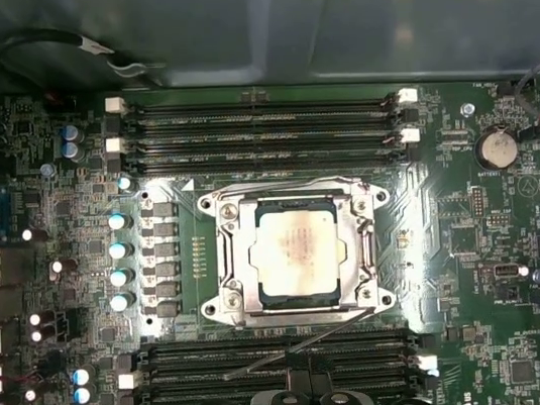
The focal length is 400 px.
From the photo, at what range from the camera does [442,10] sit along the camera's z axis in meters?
0.156

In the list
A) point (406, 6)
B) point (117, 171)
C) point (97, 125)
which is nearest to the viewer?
point (406, 6)

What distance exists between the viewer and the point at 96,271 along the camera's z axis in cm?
21.3

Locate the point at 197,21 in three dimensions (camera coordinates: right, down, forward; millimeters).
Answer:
(-29, -73, 164)

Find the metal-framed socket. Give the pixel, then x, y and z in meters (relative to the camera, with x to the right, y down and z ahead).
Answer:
(226, 214), at (-0.023, 0.006, 0.211)

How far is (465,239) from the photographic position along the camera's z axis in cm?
21.8

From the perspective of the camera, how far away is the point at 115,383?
8.19 inches

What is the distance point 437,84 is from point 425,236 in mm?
87

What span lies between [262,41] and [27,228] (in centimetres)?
15.5

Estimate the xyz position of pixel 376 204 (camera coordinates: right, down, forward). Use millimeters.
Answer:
(59, 1, 217)

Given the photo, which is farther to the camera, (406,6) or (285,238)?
(285,238)

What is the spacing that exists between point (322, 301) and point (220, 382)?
0.224 ft

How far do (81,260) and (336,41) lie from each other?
0.169 metres

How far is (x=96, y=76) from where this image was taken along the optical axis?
206mm

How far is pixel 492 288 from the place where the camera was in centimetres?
21.5

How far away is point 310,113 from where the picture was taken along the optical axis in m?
0.219

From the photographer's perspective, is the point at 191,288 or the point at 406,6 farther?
the point at 191,288

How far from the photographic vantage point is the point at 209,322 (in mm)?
212

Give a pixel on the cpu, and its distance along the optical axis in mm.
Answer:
[295, 255], 207 mm

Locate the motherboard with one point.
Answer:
[446, 224]
